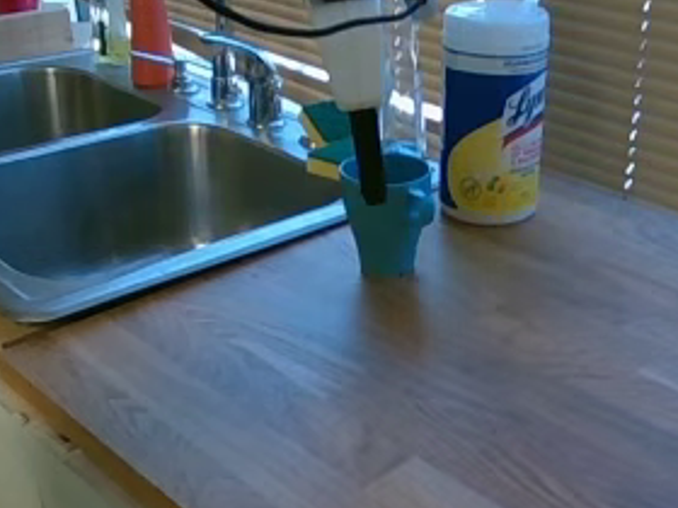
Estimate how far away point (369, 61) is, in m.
0.667
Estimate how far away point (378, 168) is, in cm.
76.1
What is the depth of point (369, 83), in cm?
67.4
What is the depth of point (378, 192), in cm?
77.7
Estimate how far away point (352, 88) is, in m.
0.675
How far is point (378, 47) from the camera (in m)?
0.663
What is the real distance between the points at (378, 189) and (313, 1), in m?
0.164
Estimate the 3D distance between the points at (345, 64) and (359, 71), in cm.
1.1
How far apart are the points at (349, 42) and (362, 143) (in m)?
0.099
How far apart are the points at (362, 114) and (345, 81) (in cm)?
5.6
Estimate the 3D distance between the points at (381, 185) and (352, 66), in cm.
12.4
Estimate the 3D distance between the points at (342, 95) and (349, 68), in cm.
1.9
